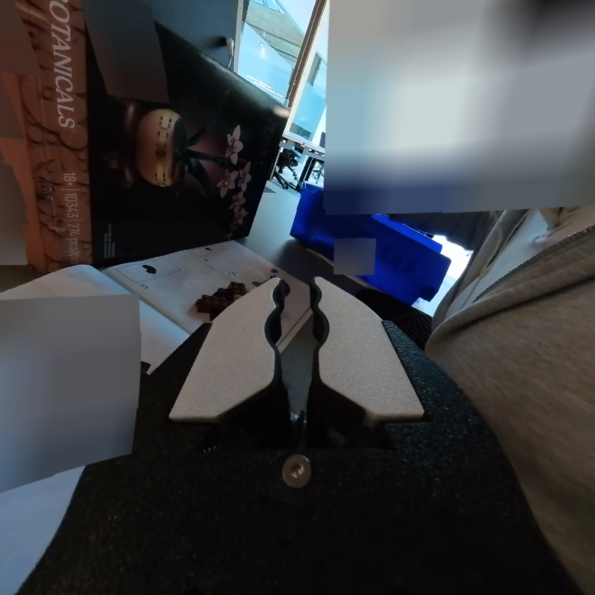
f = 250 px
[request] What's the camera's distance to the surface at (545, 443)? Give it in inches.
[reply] about 5.2 inches
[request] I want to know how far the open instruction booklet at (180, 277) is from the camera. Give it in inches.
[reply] about 10.5 inches
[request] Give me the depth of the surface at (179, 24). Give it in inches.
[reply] about 11.1 inches
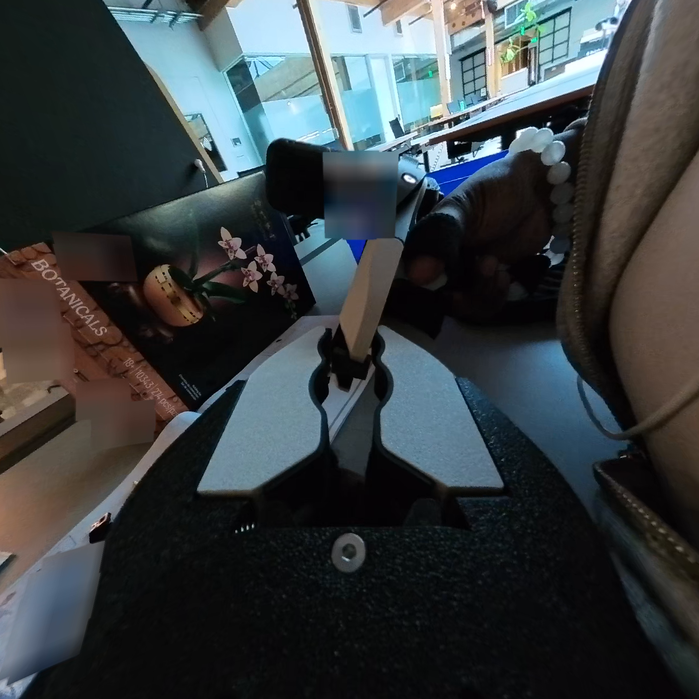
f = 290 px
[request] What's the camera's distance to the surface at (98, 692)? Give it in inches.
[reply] about 1.5 inches
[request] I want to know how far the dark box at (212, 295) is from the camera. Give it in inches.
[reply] about 12.7 inches
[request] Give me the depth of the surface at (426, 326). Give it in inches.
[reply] about 6.8 inches
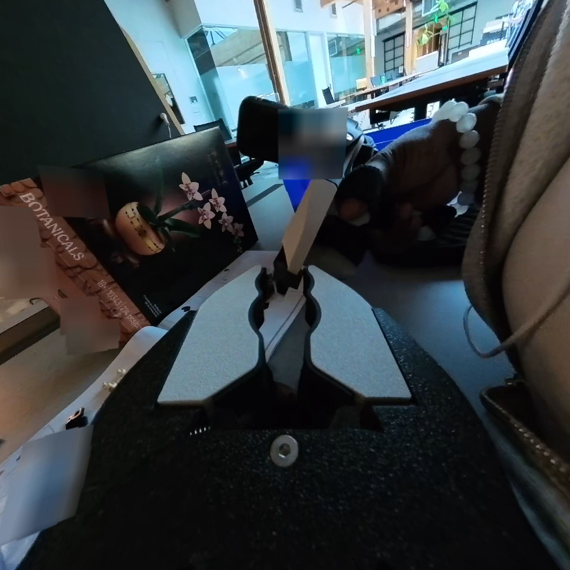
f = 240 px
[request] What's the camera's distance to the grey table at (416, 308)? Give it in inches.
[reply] about 8.9 inches
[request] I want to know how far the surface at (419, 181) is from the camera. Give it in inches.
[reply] about 6.7 inches
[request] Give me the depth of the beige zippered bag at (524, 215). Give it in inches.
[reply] about 3.5 inches
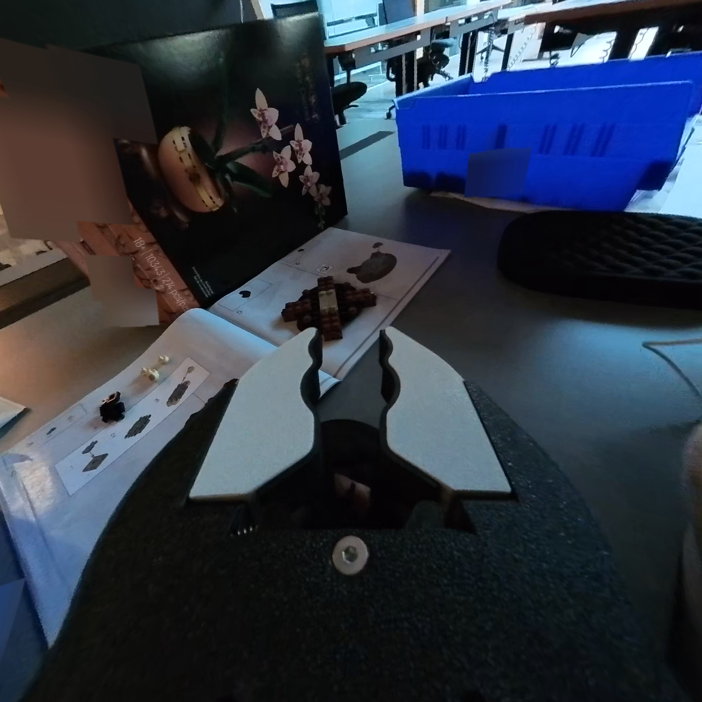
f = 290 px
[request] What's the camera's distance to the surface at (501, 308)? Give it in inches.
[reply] about 9.9 inches
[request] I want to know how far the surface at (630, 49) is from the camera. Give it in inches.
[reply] about 45.0 inches
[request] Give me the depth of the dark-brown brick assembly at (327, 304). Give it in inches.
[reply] about 10.6 inches
